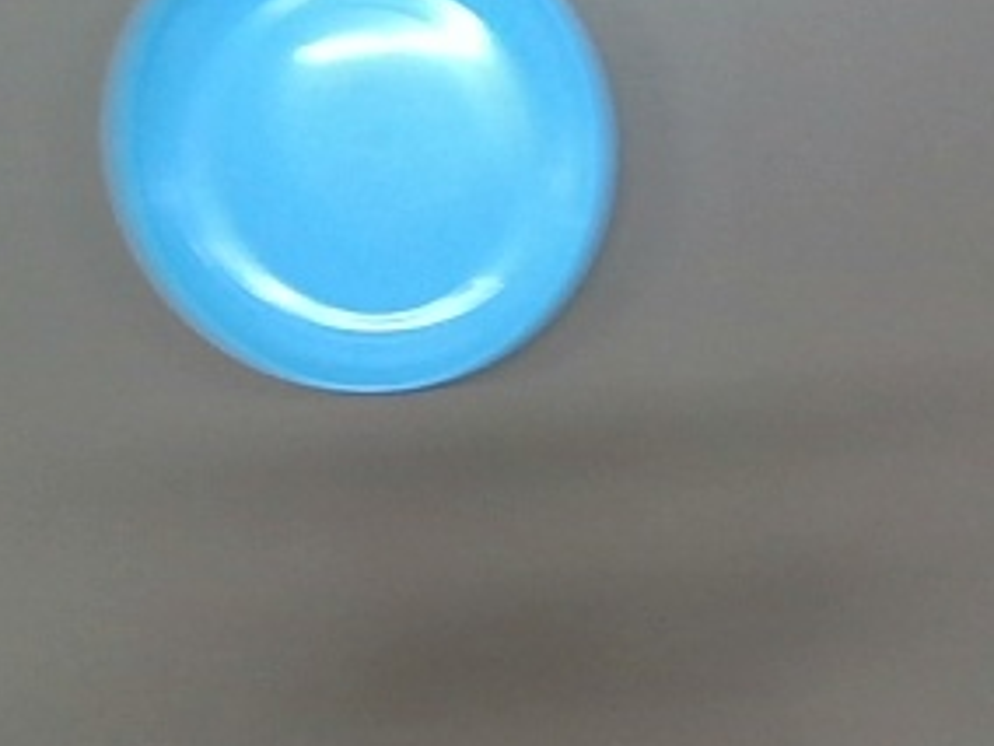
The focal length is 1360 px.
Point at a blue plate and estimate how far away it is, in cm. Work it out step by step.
Position in the image: (355, 120)
Edge pixels: (106, 141), (614, 141)
Apparent span = 614 − 106 = 508 px
Real span ≈ 20.2 cm
Depth = focal length × real span ÷ apparent span = 1360 × 20.2 ÷ 508 = 54.1 cm
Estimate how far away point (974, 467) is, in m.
0.608
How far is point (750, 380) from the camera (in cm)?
59.4
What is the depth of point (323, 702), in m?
0.615
